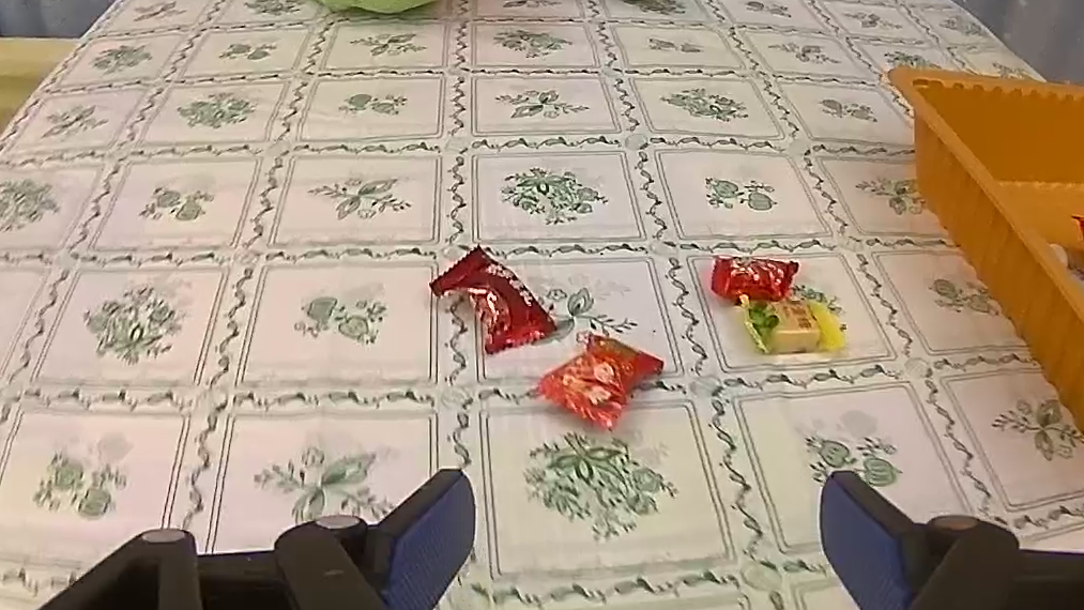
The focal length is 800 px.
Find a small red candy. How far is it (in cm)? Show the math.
Position in the image: (753, 278)
Endpoints: (709, 279), (793, 284)
Span in pixels = √((793 - 709)² + (284 - 279)²) = 84 px
Physical span ≈ 3.8 cm
Distance = focal length × physical span / span in pixels = 800 × 3.8 / 84 = 36.2 cm
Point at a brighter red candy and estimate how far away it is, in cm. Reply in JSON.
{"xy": [600, 380], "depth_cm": 30.0}
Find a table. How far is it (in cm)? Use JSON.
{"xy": [138, 214], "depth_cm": 35.4}
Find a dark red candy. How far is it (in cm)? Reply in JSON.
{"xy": [493, 300], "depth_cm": 32.6}
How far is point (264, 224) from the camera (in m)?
0.363
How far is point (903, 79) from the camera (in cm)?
43.3
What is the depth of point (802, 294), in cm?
37.9
